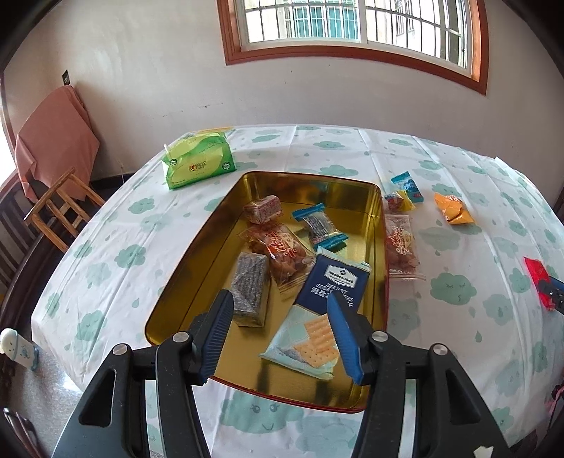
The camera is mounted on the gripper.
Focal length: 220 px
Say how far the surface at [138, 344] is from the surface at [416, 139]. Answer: ~723 millimetres
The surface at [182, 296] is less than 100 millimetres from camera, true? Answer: no
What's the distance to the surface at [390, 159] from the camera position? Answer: ~383 millimetres
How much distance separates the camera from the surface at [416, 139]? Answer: ~473 millimetres
